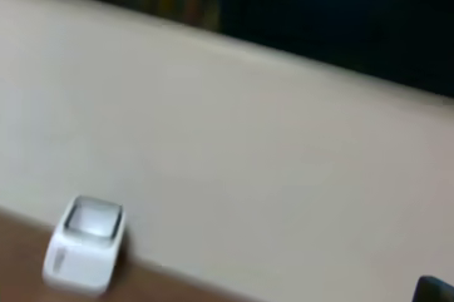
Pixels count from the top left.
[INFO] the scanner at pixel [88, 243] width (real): 90 millimetres
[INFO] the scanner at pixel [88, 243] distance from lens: 534 millimetres
